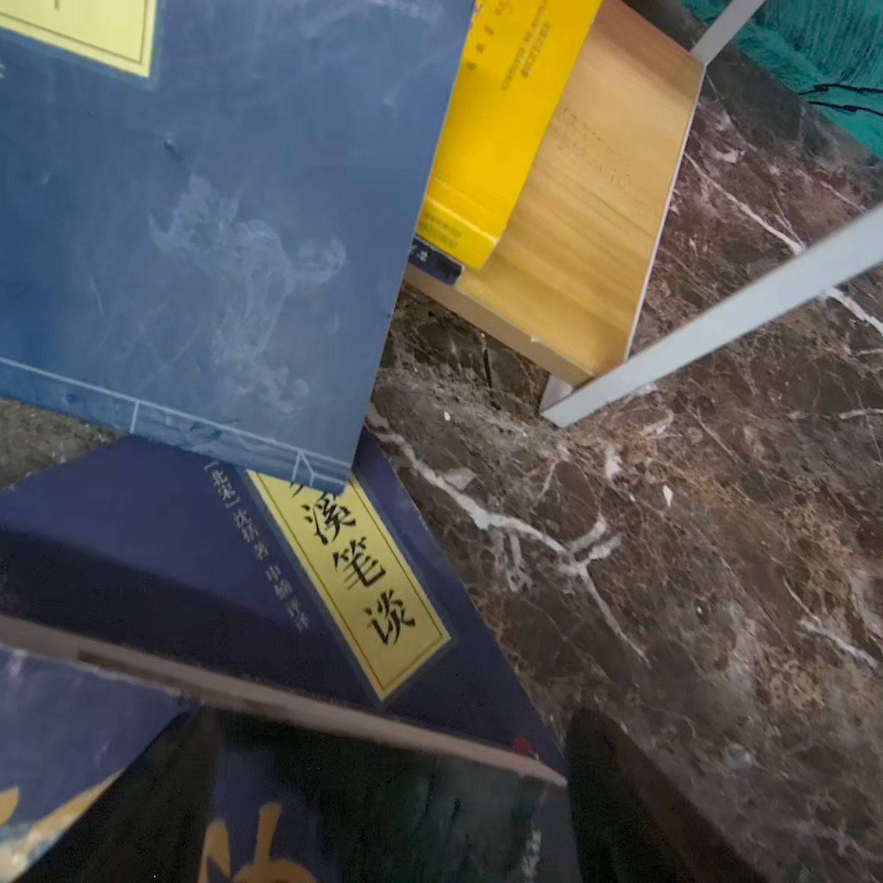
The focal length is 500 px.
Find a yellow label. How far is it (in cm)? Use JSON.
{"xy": [337, 535], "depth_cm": 16.1}
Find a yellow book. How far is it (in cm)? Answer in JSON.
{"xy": [528, 34], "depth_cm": 17.0}
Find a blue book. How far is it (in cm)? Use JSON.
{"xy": [87, 207], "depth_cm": 13.5}
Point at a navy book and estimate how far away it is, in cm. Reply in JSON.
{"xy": [268, 580], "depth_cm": 15.1}
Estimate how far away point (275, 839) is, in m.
0.116
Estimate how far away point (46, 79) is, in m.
0.126
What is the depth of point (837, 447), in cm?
26.7
